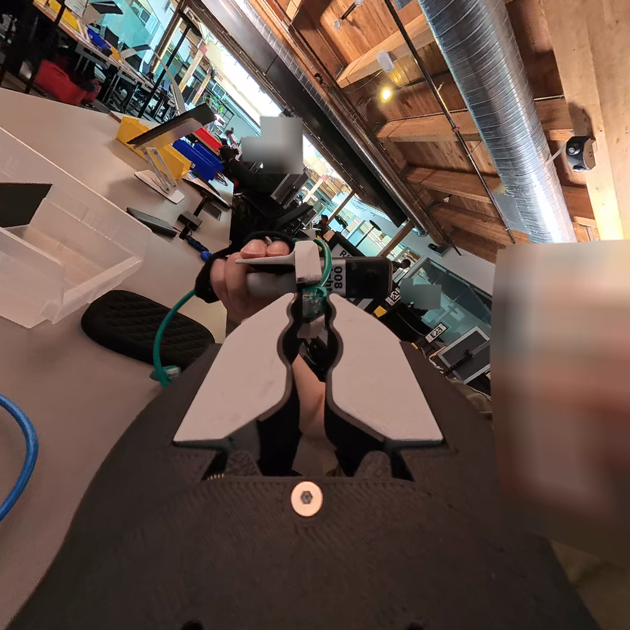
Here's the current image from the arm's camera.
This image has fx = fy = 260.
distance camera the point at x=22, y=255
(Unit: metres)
That's 0.250 m.

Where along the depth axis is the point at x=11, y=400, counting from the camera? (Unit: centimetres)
It's about 23.5 cm away.

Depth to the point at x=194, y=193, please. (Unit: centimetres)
Approximately 145.7 cm.

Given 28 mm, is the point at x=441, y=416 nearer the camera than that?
no

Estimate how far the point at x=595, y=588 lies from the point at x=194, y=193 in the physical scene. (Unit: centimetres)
Around 177.2 cm.

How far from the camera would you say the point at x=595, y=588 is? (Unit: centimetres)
That's 22.1 cm.

